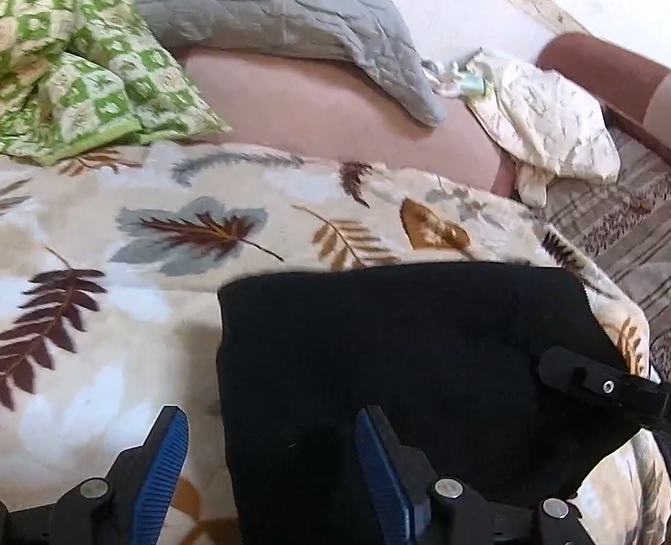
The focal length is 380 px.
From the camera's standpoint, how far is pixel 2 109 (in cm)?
31.4

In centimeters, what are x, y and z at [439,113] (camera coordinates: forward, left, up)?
(62.4, -19.2, 28.2)

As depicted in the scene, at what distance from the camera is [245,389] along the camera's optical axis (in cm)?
15.3

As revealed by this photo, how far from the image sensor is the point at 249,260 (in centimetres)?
32.0

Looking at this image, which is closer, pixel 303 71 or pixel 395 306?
pixel 395 306

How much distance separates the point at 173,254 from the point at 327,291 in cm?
17.0

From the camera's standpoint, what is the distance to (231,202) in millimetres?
392

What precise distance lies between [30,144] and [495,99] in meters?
0.82

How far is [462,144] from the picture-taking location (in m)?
0.70

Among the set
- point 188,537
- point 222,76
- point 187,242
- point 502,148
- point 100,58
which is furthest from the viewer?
point 502,148

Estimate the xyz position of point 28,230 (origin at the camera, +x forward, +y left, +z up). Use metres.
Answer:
(0.236, 0.242, 0.042)

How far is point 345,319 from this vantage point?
173 millimetres

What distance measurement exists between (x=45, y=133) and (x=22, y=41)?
0.13 metres

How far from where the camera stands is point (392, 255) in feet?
1.36

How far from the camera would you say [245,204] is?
398 millimetres

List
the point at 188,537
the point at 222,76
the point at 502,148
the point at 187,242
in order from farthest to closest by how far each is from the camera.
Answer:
1. the point at 502,148
2. the point at 222,76
3. the point at 187,242
4. the point at 188,537

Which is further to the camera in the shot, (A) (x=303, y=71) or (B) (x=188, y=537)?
(A) (x=303, y=71)

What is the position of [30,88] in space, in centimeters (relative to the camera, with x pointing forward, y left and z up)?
(32.9, 36.5, 25.2)

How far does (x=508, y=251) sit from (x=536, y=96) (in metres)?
0.42

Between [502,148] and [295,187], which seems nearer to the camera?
[295,187]

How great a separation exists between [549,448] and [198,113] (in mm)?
512

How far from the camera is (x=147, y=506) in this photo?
0.216 ft

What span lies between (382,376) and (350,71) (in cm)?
58.2
